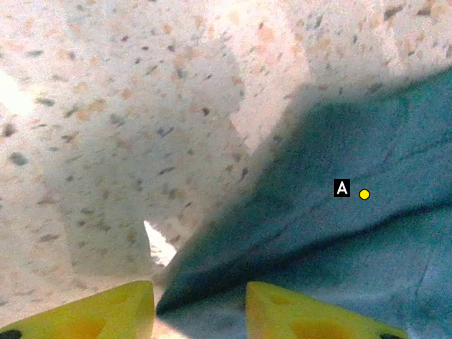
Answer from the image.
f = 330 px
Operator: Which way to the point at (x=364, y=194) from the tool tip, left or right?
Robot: right
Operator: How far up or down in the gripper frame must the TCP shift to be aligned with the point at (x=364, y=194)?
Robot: 2.6 centimetres up
